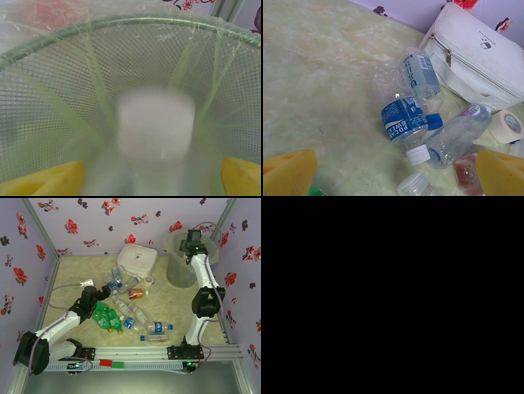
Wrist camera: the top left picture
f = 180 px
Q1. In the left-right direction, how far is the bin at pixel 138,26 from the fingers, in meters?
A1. left: 0.010 m

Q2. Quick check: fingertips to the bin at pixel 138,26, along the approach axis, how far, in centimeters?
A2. 8.1 cm

